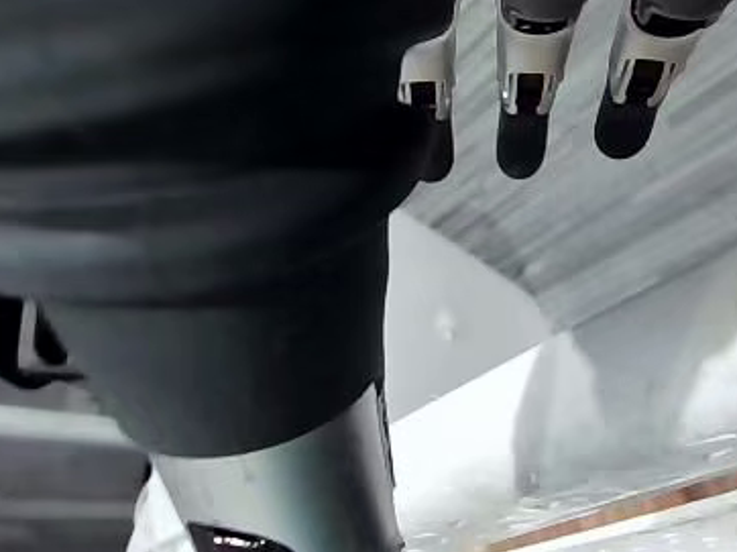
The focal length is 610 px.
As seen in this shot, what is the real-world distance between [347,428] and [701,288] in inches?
3.39

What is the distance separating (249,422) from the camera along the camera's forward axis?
6.3 cm

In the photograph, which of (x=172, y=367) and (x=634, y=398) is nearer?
(x=172, y=367)

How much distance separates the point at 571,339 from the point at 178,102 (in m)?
0.11

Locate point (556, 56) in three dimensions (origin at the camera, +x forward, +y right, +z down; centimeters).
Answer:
(15.3, 4.7, -5.5)

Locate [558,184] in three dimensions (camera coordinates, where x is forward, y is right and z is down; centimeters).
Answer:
(86.4, 27.4, -13.3)

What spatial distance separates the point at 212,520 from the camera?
6.7 cm

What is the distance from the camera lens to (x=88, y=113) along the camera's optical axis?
0.05m

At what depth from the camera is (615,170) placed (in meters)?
0.79

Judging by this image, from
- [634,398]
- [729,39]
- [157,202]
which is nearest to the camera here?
[157,202]

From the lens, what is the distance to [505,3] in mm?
127

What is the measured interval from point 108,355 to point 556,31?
121 mm

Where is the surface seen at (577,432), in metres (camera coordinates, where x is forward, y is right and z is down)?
(0.128, 0.046, 0.034)

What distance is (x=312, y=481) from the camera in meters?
0.07

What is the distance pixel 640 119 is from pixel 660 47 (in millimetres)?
32

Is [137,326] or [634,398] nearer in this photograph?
[137,326]

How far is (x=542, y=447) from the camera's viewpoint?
0.14 metres

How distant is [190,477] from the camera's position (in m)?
0.07

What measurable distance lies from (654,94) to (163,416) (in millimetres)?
138

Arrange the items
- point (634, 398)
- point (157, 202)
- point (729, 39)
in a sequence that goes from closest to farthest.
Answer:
1. point (157, 202)
2. point (634, 398)
3. point (729, 39)

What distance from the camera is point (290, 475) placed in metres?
0.07

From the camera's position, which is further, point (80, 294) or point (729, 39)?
point (729, 39)
